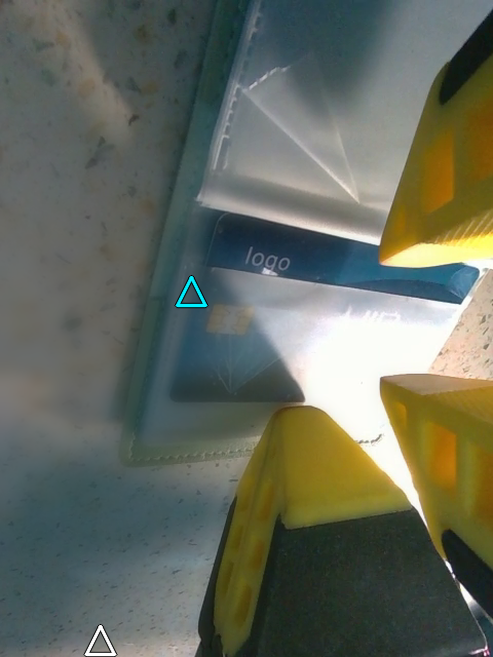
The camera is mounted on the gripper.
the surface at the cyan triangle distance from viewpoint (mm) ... 97
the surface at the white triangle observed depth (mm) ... 216
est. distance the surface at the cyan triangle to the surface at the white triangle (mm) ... 225
